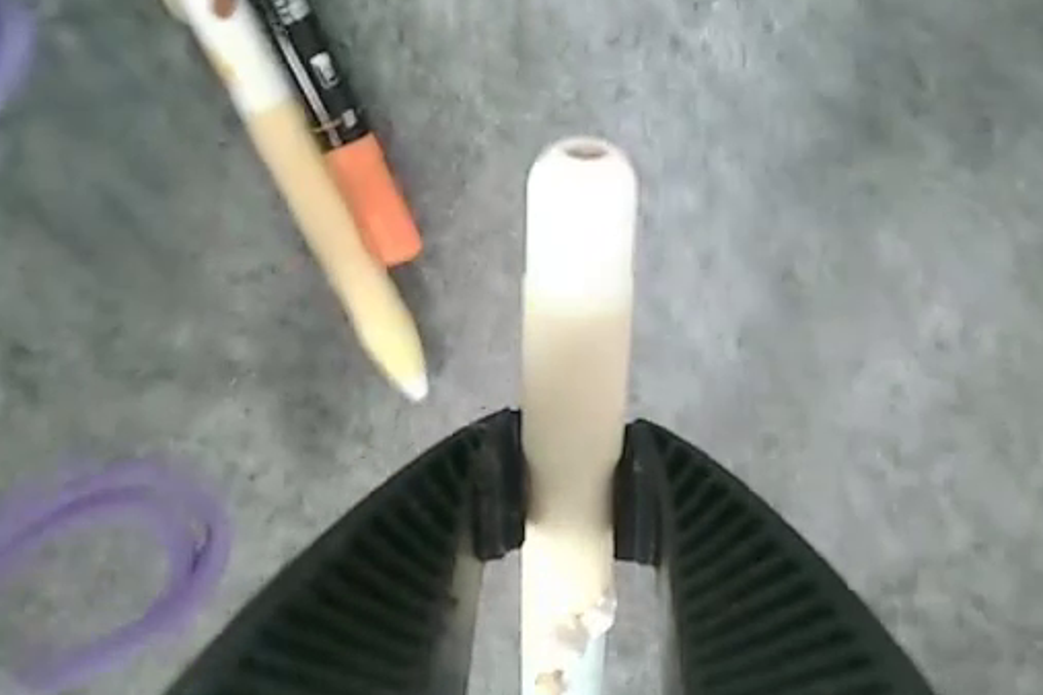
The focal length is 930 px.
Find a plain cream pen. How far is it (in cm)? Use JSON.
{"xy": [579, 288], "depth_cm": 11.3}
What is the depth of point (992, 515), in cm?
22.2
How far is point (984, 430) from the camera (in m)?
0.214
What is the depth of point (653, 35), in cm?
18.2
